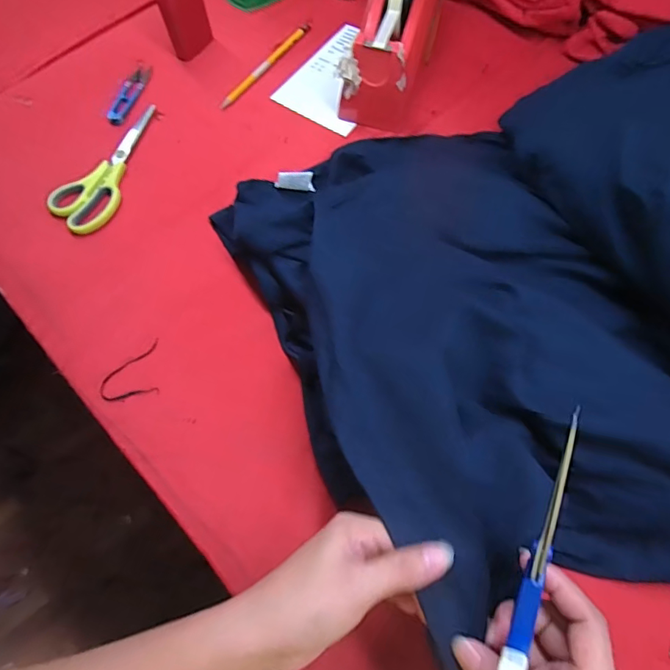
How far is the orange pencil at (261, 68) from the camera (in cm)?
60.9
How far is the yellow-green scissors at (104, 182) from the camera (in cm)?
54.7
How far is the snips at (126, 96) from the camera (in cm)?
59.3
